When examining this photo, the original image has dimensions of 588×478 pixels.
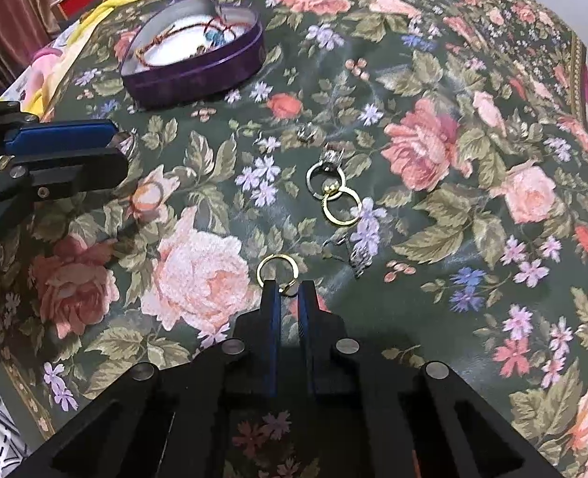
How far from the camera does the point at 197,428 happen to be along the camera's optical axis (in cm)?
4.9

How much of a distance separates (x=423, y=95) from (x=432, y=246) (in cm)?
9.6

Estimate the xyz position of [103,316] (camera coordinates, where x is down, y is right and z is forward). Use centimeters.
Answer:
(4.1, -9.6, 12.0)

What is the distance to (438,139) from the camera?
0.478 ft

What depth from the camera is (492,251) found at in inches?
4.28

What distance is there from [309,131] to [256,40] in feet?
0.24

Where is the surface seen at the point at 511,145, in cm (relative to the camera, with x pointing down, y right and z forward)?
(-5.6, 14.0, 13.9)

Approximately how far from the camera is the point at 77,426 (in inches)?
1.66

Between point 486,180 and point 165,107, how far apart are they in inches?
8.01

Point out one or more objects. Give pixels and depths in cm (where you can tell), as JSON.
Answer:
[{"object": "silver charm", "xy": [360, 257], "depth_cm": 13.9}, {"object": "gold ring", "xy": [276, 270]}, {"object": "purple heart-shaped tin", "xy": [199, 73], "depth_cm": 14.9}]

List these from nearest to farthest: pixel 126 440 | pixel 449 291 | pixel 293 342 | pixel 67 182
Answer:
1. pixel 126 440
2. pixel 67 182
3. pixel 449 291
4. pixel 293 342

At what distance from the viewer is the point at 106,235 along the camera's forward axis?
5.35 inches

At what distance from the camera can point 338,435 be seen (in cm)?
8.7

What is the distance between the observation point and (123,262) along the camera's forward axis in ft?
0.43

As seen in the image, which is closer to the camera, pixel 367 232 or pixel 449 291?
pixel 449 291

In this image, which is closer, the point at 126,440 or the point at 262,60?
the point at 126,440

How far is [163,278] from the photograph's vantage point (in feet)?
0.43

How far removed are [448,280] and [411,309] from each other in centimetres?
2.1
